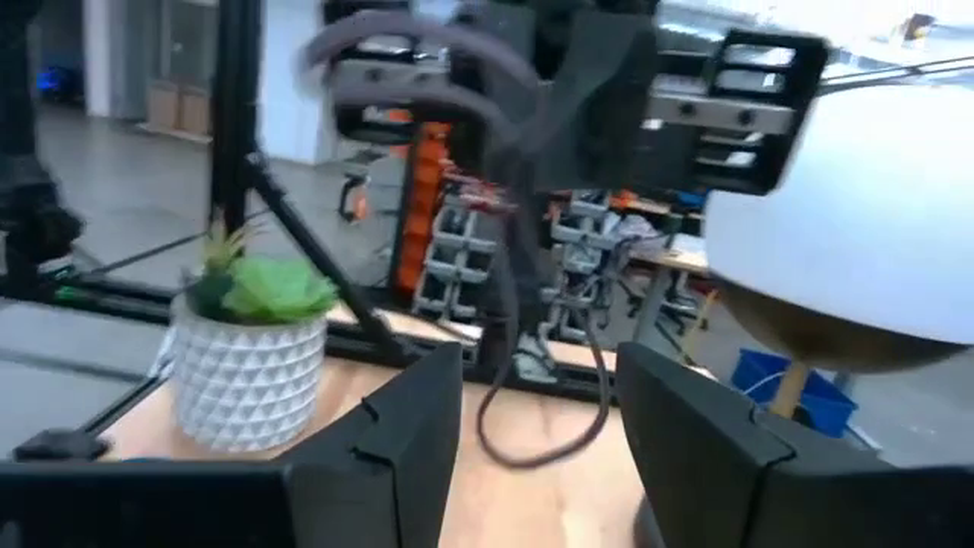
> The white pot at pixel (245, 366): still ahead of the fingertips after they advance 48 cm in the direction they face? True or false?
False.
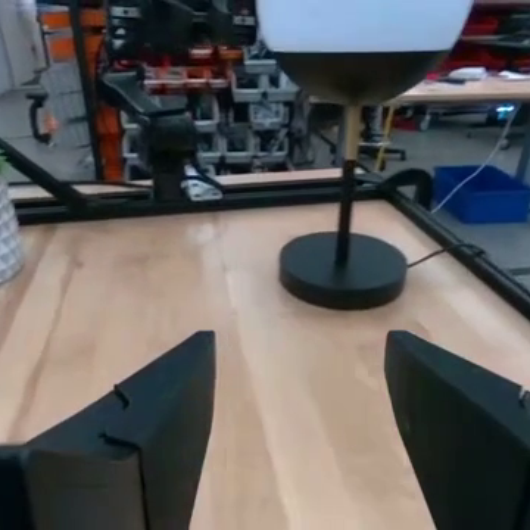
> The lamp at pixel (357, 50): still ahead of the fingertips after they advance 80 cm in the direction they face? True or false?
False.
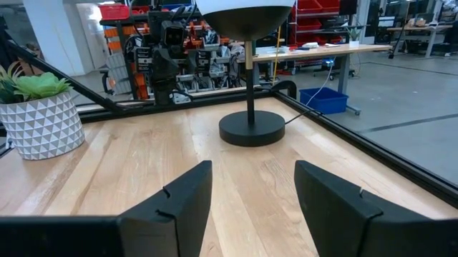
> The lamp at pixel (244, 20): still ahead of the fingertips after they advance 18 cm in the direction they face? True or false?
True.
